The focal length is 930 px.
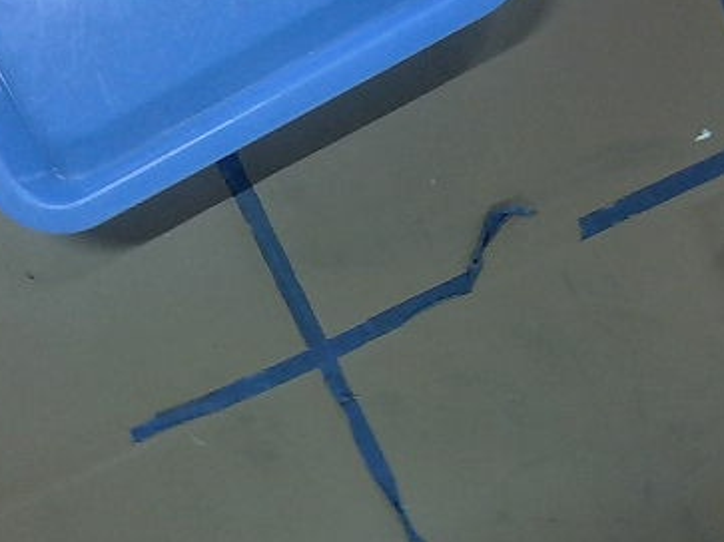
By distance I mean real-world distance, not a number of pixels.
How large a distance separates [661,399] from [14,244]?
0.32 m

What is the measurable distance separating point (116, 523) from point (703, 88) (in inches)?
13.64

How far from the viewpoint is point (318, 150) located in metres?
0.43

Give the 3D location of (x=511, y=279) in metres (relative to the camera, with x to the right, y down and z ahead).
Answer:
(0.070, 0.004, 0.437)

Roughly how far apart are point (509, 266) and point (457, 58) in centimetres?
9.8

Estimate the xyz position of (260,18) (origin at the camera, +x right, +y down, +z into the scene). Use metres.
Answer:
(-0.046, -0.115, 0.429)

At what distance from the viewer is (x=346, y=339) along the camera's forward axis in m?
0.44

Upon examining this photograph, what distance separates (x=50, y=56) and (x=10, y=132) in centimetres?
4.0

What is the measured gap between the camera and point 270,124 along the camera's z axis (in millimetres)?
405

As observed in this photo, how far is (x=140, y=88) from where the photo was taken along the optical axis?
1.422 ft

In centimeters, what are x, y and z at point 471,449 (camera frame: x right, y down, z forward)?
(5.3, 8.6, 44.5)

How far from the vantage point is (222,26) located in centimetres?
43.0

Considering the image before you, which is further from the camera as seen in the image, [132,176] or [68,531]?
[68,531]

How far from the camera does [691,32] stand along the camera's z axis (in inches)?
16.73

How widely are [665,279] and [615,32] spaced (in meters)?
0.12

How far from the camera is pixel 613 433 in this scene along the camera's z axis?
17.43 inches

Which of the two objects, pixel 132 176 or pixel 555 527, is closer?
pixel 132 176

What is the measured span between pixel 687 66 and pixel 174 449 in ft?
0.98

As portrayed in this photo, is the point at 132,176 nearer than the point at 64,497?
Yes

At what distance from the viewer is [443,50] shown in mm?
428

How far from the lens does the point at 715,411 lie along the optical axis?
0.44 meters
